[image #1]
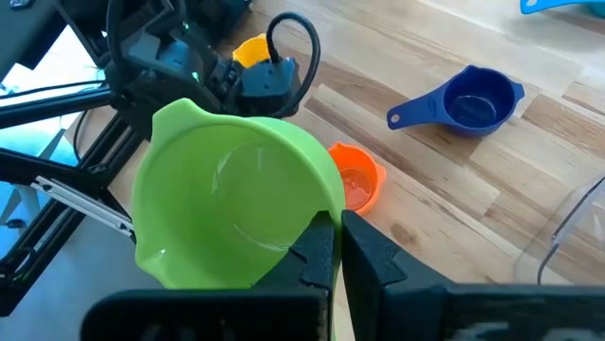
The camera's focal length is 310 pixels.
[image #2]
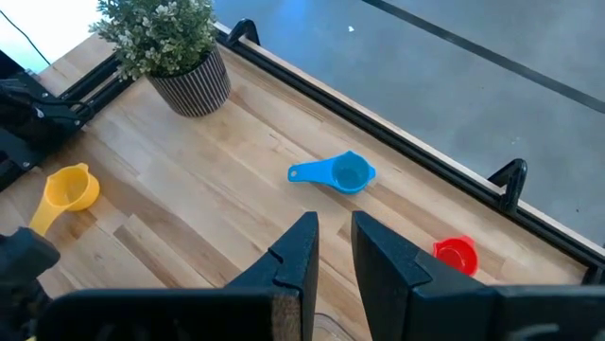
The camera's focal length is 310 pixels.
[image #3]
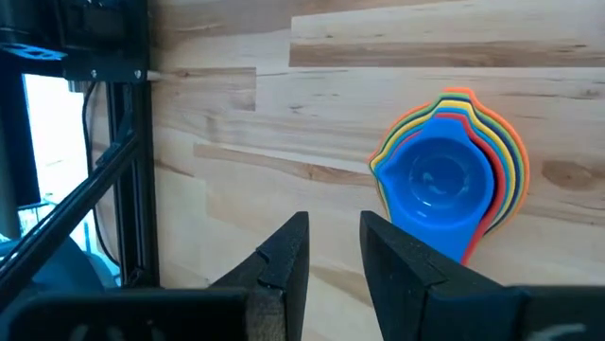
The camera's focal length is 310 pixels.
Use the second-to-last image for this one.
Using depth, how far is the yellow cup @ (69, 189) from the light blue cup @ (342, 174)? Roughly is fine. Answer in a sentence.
In the real scene, the yellow cup @ (69, 189) and the light blue cup @ (342, 174) are separated by 46 cm, point to point.
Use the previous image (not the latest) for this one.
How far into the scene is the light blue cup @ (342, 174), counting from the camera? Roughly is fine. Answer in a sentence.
The range from the camera to the light blue cup @ (342, 174) is 51 cm.
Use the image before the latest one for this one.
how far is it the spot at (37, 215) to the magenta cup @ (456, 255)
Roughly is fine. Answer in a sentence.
The distance from the spot at (37, 215) to the magenta cup @ (456, 255) is 65 cm.
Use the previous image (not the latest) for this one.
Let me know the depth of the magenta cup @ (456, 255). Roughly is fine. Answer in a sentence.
In camera coordinates, the magenta cup @ (456, 255) has a depth of 45 cm.
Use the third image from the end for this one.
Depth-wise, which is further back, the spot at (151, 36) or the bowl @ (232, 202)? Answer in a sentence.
Of the spot at (151, 36) and the bowl @ (232, 202), the camera is farther from the spot at (151, 36).
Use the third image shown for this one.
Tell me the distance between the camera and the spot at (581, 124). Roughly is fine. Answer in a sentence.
The depth of the spot at (581, 124) is 19 cm.
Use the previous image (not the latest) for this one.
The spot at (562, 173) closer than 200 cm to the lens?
Yes
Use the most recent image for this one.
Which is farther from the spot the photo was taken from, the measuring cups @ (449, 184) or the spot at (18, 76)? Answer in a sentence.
Comparing the spot at (18, 76) and the measuring cups @ (449, 184), the more distant object is the spot at (18, 76).
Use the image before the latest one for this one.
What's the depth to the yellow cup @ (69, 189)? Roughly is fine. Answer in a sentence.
From where the picture was taken, the yellow cup @ (69, 189) is about 51 cm away.
